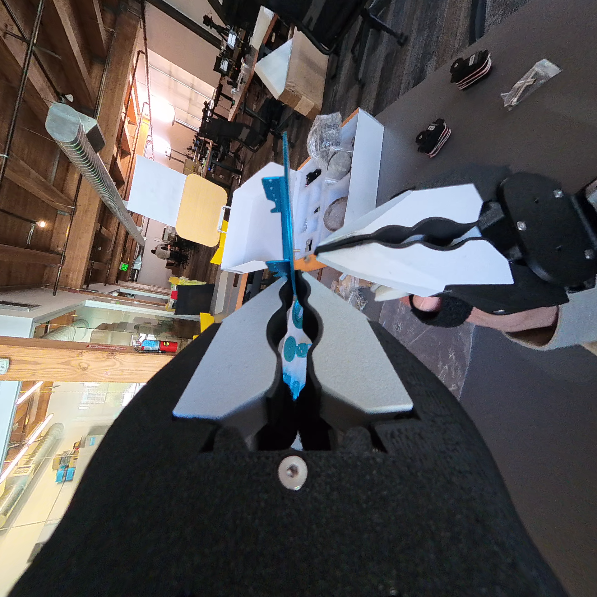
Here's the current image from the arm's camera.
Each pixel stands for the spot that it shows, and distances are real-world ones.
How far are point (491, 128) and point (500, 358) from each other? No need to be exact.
about 36 cm
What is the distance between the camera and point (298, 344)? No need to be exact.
about 73 cm
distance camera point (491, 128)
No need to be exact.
about 39 cm
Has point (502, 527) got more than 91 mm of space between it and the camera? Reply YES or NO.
NO
